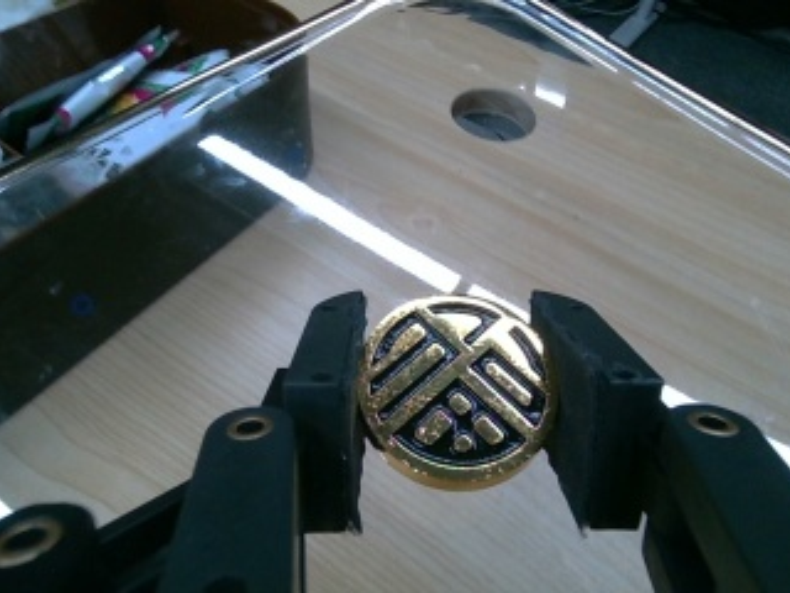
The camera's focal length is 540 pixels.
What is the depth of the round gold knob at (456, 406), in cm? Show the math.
Physical size ~ 3.2 cm
Edge pixels: (456, 297), (456, 487)
Size in the image = 487 - 297 = 190 px
Distance from the camera = focal length * physical size / size in the image = 540 * 3.2 / 190 = 9.1 cm
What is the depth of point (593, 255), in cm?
25.5
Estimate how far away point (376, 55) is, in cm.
34.0
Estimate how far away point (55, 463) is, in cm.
18.1
